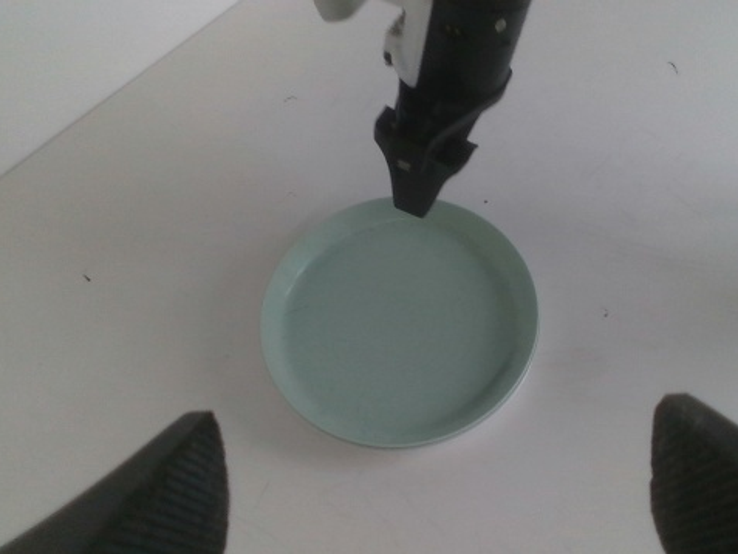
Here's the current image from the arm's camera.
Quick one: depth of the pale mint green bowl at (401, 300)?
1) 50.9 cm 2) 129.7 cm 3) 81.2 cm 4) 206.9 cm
1
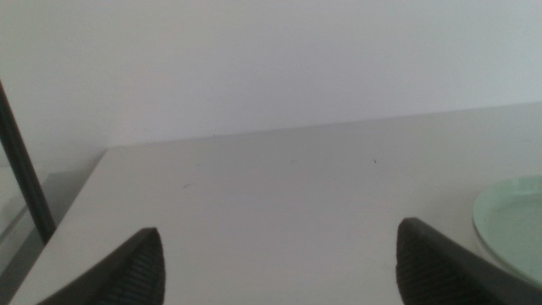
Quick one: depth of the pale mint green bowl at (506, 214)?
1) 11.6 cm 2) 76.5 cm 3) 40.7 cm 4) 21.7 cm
3
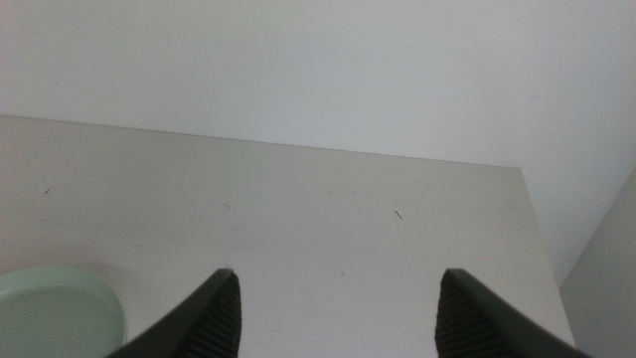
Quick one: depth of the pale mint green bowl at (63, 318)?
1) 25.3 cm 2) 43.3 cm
2
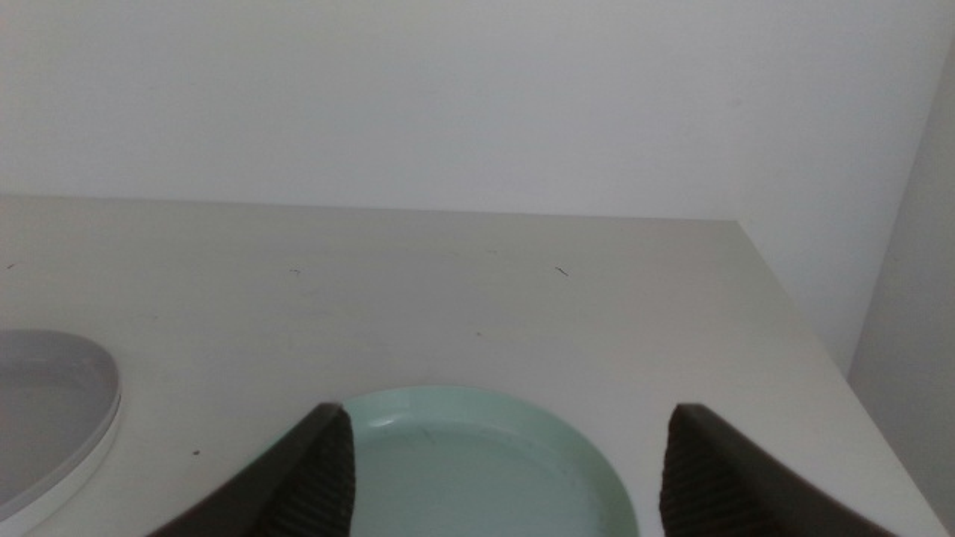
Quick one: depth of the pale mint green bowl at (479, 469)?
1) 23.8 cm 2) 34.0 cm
2
